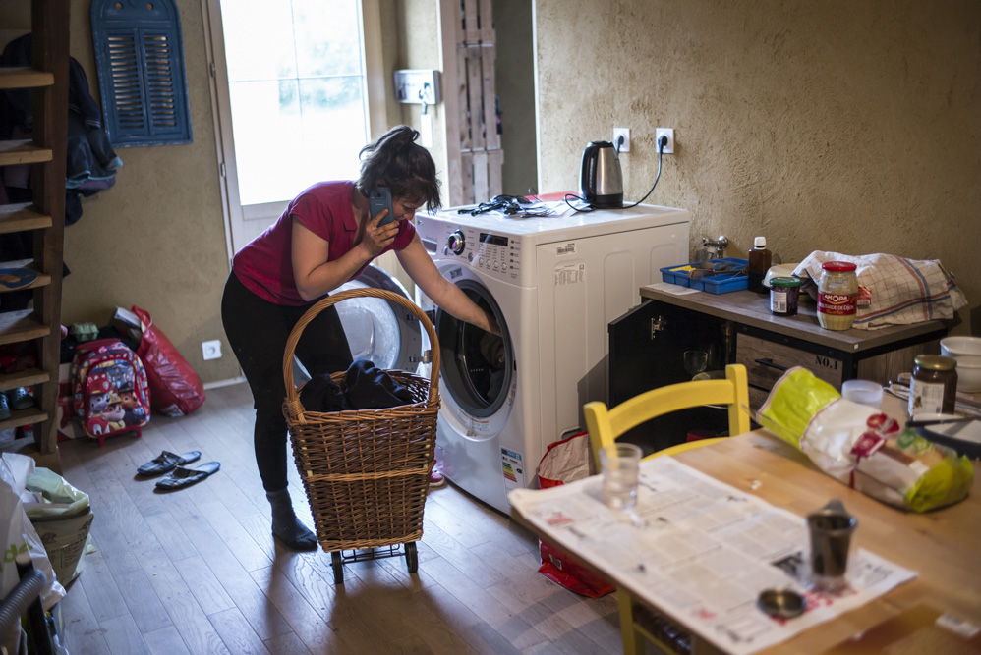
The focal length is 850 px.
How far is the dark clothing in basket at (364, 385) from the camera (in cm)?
238.9
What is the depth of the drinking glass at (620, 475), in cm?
129.8
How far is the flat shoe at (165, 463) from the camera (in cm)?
338.5
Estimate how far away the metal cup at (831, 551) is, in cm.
107.4
